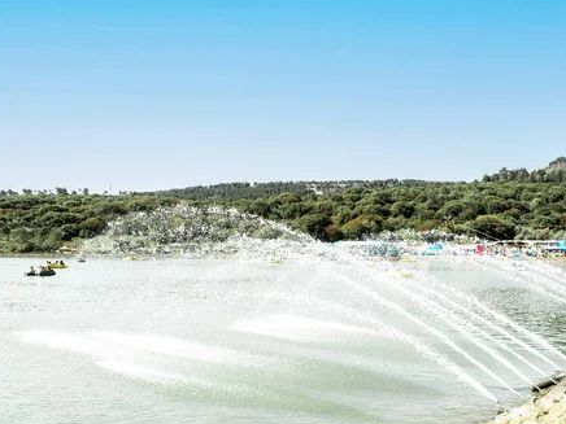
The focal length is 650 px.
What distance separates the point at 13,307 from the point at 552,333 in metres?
47.4

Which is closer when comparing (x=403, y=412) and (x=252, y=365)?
(x=403, y=412)

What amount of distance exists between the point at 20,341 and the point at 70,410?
18.6 meters

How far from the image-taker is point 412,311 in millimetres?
56479

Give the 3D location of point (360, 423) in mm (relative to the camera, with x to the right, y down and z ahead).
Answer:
(2694, 7386, 22441)

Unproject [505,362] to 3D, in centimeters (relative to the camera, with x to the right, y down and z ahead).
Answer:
(1135, 769, 3253)

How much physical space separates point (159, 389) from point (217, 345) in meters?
10.9

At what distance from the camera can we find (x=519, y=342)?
3857 cm

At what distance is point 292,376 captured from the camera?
29732 mm

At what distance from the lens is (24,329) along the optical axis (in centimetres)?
4699

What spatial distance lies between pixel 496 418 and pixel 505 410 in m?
2.14

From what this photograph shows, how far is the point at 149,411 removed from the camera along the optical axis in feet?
80.3

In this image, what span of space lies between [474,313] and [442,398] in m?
30.6

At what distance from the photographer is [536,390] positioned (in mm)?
25971

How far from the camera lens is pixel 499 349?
3651 cm

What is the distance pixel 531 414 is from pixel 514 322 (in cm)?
3032

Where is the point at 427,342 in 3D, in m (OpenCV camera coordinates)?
(8.66, 7.85, 38.42)

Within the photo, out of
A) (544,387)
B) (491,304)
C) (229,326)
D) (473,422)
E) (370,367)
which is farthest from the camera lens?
(491,304)

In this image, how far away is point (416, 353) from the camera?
1387 inches

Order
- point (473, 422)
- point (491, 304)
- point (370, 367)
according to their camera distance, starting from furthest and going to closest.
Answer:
1. point (491, 304)
2. point (370, 367)
3. point (473, 422)

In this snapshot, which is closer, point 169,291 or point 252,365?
point 252,365

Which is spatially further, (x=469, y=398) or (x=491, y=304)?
(x=491, y=304)

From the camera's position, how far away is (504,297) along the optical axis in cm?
7003
